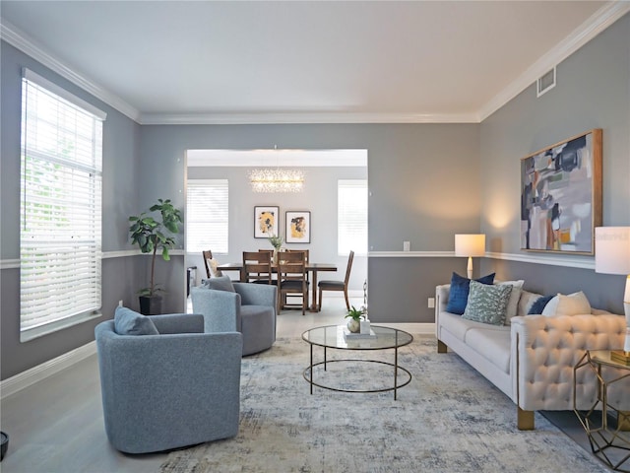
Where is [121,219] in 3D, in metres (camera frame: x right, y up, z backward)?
(-2.31, 0.21, -5.12)

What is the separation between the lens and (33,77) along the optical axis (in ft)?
11.6

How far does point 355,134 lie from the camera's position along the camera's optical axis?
5551mm

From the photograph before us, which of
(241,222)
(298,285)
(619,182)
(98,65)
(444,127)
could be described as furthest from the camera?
(241,222)

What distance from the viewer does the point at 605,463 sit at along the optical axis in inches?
88.7

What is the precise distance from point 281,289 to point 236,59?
147 inches

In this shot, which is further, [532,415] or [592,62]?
[592,62]

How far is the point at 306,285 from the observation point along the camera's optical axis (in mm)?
6750

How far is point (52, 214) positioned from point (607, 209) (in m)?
4.53

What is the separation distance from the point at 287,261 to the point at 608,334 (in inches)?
180

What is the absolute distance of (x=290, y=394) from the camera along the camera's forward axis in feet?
10.6

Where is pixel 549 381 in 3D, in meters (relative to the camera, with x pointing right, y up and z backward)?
(1.42, -0.88, -2.58)

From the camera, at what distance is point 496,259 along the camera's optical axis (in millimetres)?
4949

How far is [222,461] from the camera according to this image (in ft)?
7.46

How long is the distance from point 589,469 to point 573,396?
1.53 ft

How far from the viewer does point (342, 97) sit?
4.79m

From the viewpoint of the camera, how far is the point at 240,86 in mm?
4473

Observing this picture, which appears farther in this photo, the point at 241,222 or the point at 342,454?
the point at 241,222

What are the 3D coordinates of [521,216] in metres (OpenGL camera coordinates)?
(2.06, 0.20, -4.27)

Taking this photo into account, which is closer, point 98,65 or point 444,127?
point 98,65

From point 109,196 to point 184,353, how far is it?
321cm

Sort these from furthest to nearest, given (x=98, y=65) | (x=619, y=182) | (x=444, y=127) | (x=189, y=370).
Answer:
(x=444, y=127) > (x=98, y=65) > (x=619, y=182) > (x=189, y=370)

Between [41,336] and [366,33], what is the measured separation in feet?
12.0
